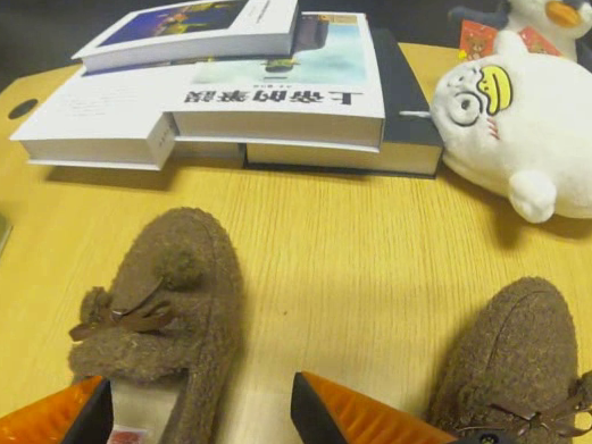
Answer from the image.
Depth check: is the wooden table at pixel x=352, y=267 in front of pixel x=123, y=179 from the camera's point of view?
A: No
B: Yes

B

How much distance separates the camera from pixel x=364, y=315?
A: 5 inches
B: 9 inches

B

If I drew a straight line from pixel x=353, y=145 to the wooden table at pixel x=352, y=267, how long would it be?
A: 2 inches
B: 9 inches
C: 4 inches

C

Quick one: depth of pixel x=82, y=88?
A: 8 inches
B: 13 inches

B

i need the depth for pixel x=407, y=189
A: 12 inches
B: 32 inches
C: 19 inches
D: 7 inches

A

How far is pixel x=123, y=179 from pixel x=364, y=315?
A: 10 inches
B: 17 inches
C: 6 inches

A

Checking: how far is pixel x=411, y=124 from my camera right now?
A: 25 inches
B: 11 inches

B

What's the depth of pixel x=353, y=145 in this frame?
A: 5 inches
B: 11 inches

B

